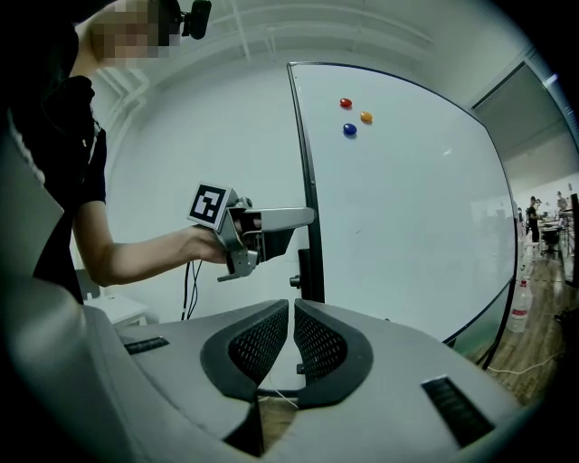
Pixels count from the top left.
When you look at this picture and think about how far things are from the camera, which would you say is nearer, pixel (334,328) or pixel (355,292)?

Pixel (334,328).

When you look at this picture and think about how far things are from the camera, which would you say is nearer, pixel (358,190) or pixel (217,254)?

Pixel (217,254).

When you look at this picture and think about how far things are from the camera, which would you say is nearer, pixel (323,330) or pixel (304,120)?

Pixel (323,330).

